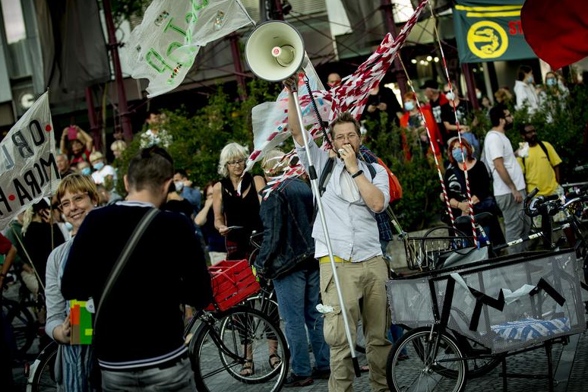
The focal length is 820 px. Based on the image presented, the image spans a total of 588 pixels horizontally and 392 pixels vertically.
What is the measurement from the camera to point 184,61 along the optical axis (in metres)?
8.21

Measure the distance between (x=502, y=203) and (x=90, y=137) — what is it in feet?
43.7

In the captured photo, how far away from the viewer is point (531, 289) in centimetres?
575

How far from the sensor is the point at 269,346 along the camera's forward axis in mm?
7349

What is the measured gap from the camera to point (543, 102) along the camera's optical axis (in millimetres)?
14600

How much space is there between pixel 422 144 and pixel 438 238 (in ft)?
25.4

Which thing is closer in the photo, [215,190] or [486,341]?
[486,341]

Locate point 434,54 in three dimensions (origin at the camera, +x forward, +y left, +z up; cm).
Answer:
(2221, -383, 385)

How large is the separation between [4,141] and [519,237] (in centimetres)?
652

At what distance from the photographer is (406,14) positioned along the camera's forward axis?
2521 cm

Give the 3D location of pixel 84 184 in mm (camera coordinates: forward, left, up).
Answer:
(5475, 1388, 78)

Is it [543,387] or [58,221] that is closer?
[543,387]

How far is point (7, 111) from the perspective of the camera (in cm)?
3075

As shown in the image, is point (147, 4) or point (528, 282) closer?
point (528, 282)

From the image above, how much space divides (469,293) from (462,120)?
977 centimetres

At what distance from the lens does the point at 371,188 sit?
234 inches

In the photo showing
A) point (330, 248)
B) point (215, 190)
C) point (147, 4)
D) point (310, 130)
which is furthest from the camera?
point (147, 4)

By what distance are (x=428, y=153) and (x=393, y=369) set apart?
8831 mm

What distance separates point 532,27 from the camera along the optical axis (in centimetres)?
732

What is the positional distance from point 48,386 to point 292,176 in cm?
281

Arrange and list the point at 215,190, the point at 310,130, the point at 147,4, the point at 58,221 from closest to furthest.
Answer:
the point at 310,130, the point at 215,190, the point at 58,221, the point at 147,4

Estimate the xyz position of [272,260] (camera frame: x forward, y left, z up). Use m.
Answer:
(7.43, 0.20, -0.58)

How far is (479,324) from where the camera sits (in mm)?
5707
